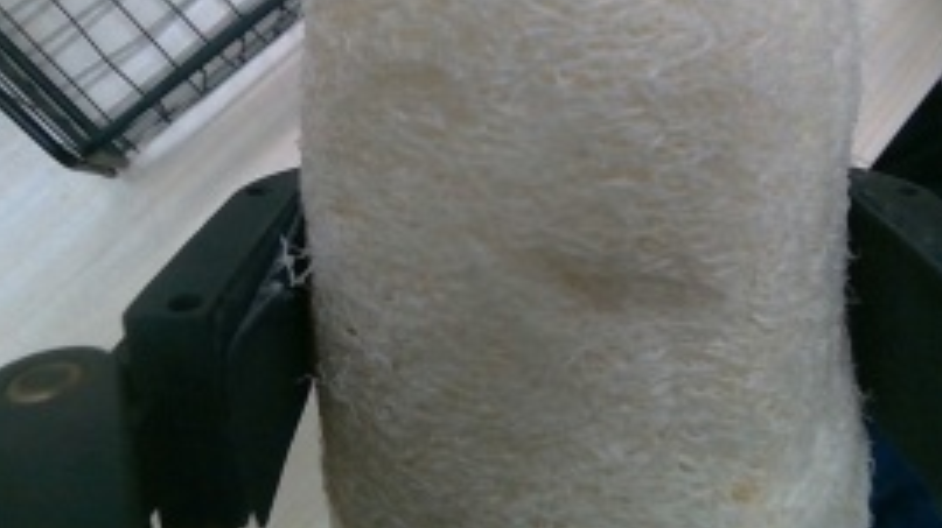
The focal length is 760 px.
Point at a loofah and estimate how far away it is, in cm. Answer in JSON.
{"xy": [579, 19], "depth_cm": 6.4}
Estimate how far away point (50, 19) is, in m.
0.23
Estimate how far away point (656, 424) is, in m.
0.07
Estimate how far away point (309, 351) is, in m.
0.09
